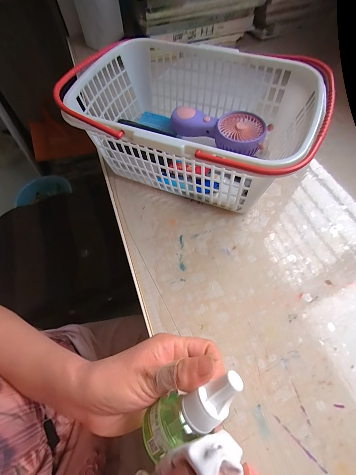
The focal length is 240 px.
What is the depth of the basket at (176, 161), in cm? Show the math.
Endpoints: (54, 100), (327, 131)
Actual size ≈ 36.3 cm
Size in the image = √((327 − 54)² + (131 − 100)²) = 275 px
Distance = focal length × actual size / size in the image = 240 × 36.3 / 275 = 31.7 cm
